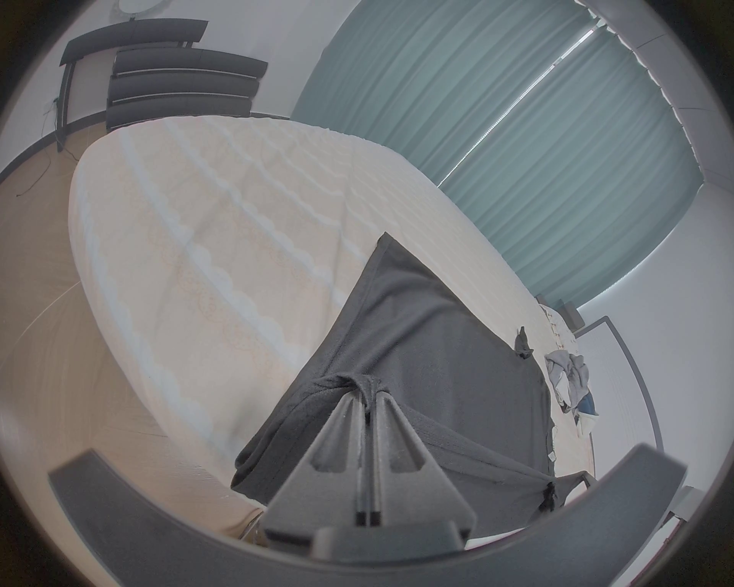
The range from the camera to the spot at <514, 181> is 44.9 inches.
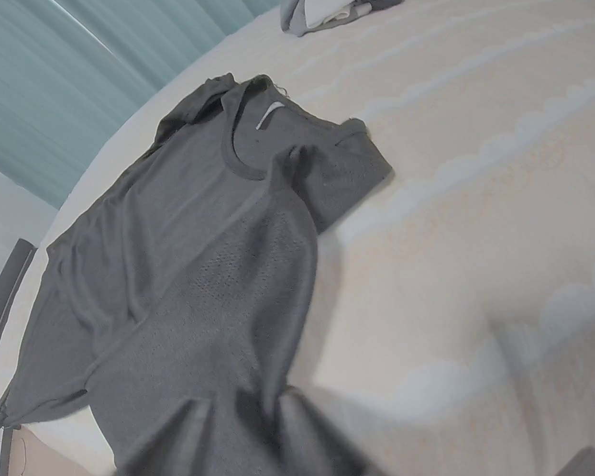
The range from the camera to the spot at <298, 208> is 5.4 inches.
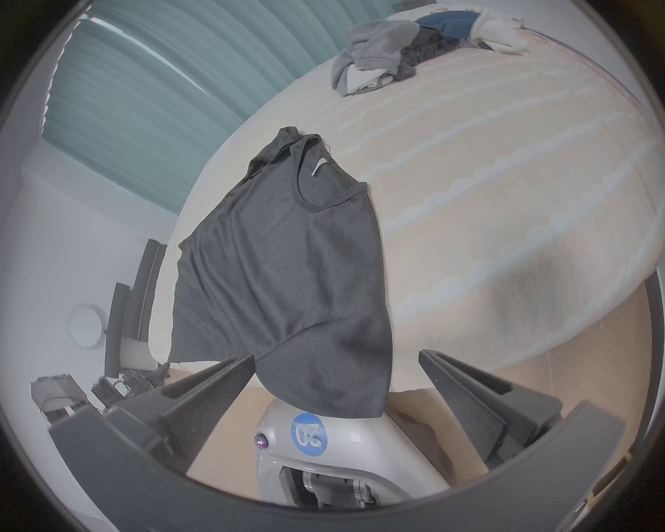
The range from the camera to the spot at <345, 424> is 10.7 inches.
